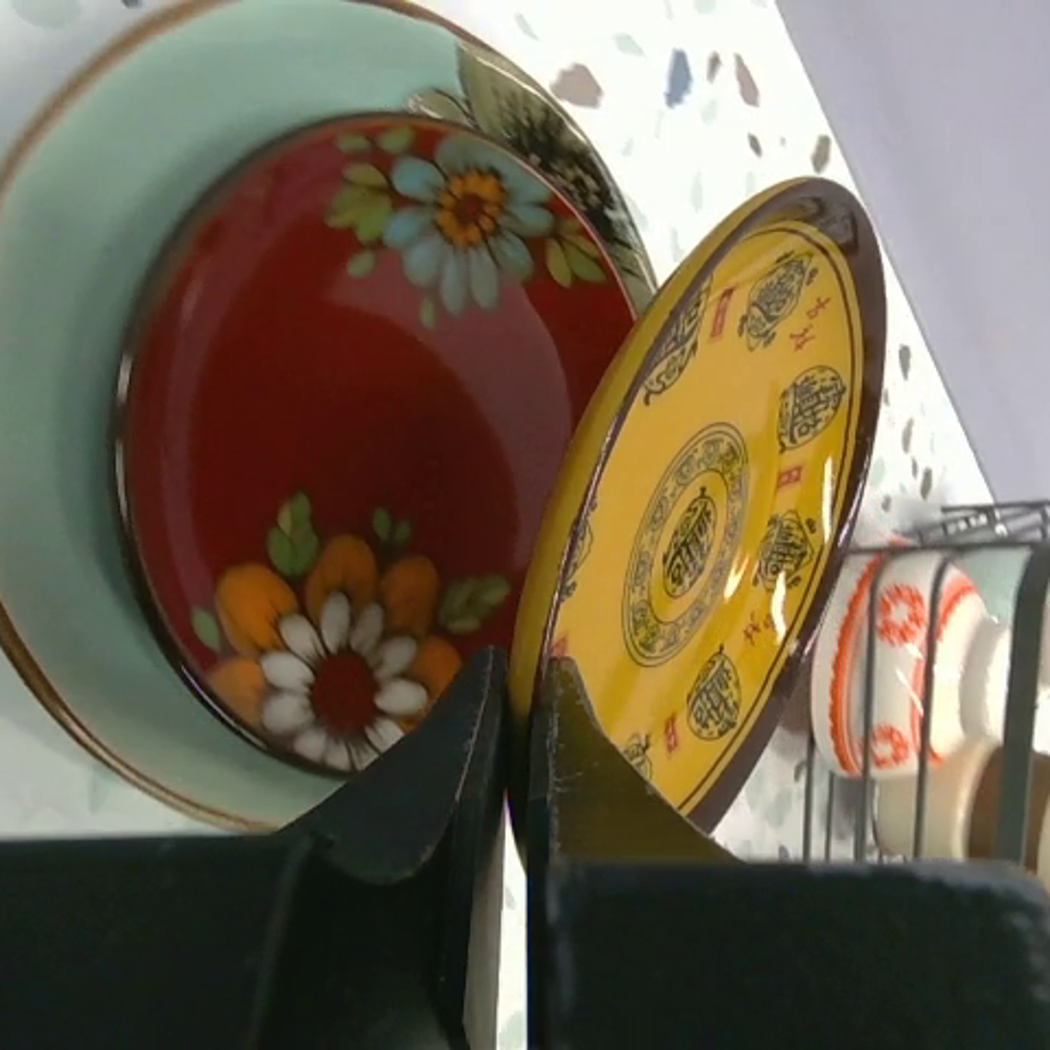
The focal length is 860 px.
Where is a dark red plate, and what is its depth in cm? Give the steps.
Location: (379, 327)
Edges: (227, 719), (458, 128)
Size in the image = sqrt((458 - 227)^2 + (719 - 128)^2) = 635 px
Physical size ≈ 14.2 cm
Distance from the camera = focal length * physical size / size in the image = 860 * 14.2 / 635 = 19.2 cm
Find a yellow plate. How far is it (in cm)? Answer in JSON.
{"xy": [705, 497], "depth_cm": 19.2}
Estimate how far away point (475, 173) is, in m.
0.205
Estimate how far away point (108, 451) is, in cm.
15.9
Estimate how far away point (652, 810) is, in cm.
8.2
